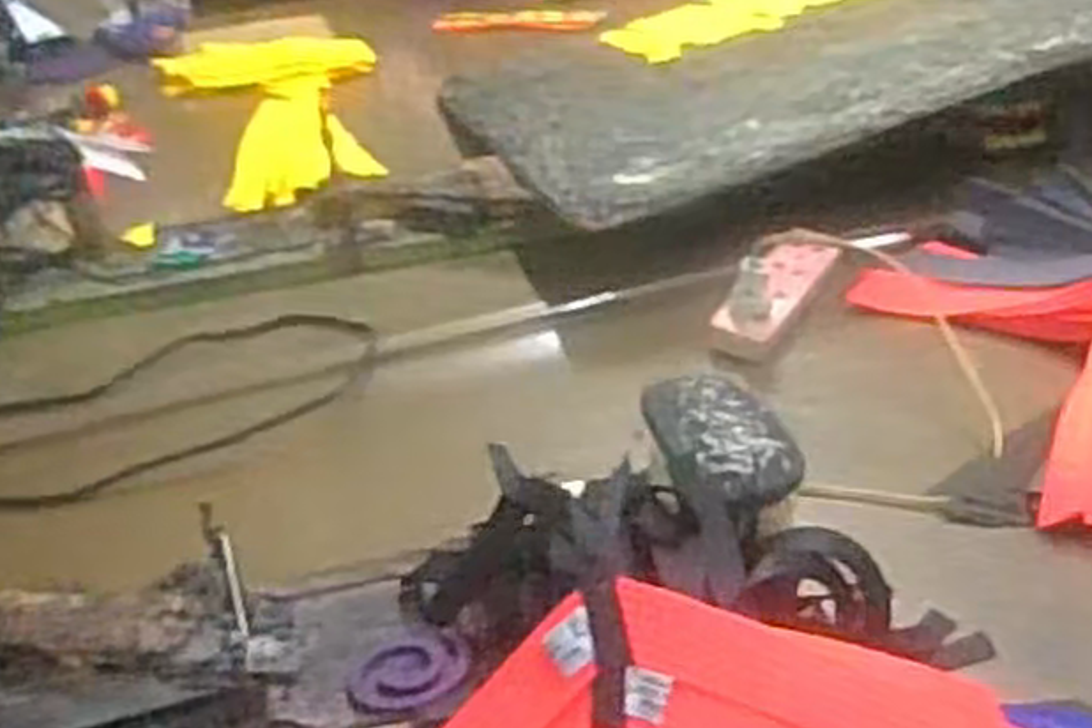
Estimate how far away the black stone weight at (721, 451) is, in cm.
65.4
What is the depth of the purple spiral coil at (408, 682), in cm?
65.5
